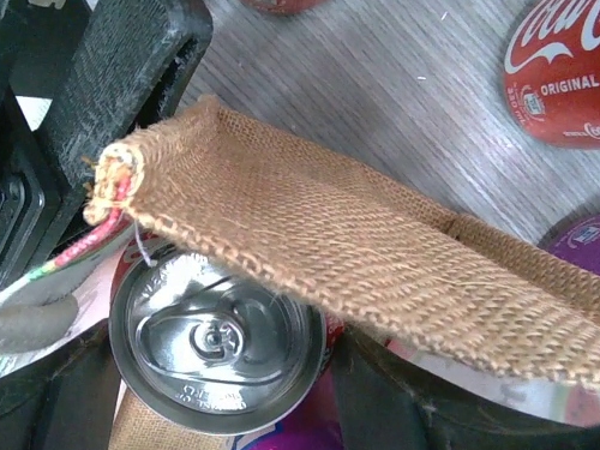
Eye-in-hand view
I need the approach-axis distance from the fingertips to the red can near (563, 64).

It's 6.2 cm.

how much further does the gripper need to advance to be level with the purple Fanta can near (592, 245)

Approximately 4.2 cm.

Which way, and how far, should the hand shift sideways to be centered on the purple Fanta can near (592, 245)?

14.1 cm to the right to line up with the purple Fanta can near (592, 245).

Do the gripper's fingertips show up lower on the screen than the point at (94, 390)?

No.

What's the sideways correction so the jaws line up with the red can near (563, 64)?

Maybe 10.6 cm to the right.

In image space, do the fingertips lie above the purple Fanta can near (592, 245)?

No.

